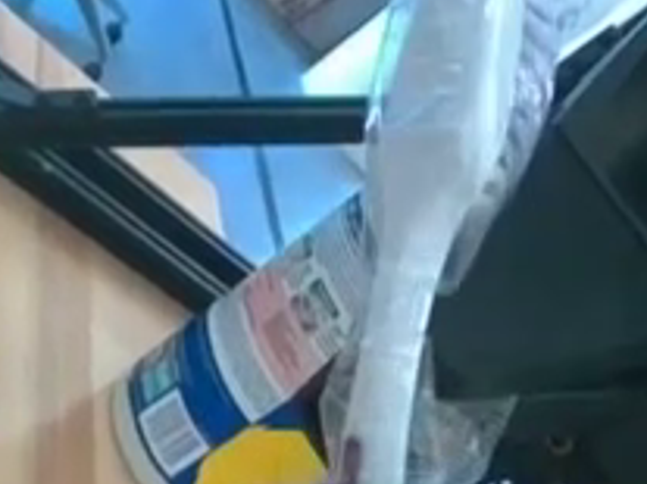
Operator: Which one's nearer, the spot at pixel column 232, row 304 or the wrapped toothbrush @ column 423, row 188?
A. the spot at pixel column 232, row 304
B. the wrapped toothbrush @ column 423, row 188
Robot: B
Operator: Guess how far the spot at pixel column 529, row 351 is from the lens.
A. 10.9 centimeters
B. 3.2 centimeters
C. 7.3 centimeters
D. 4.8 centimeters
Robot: A
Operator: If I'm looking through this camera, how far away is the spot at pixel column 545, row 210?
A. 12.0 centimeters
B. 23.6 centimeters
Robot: A
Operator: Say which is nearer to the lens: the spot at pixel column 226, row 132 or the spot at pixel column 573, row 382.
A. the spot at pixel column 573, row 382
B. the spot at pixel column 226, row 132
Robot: A
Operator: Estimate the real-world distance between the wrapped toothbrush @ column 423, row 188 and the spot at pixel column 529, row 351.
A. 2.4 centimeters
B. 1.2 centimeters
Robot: A
